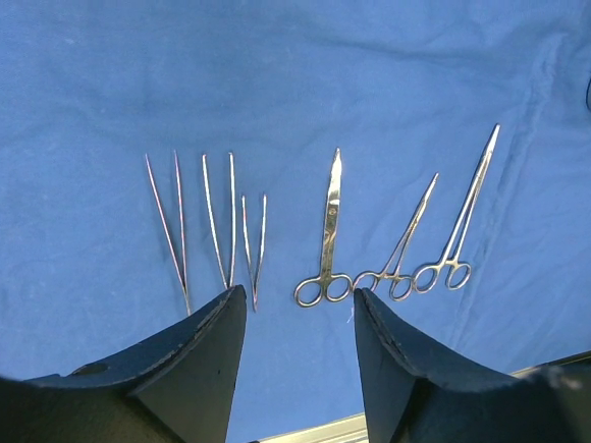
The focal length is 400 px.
**Question:** sideways offset the thin silver instrument at pixel (181, 270) vs gripper
Give it in meters. Leave out the unit. Count left as positive.
**Answer:** 0.092

**Question:** Gripper pointing at the blue cloth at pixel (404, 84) with under 0.032 m of offset from its axis? Reply YES or NO.
**Answer:** NO

**Question:** Advance the TCP 0.12 m along its approach direction: would it remain short of the blue cloth? Reply YES or NO.
**Answer:** YES

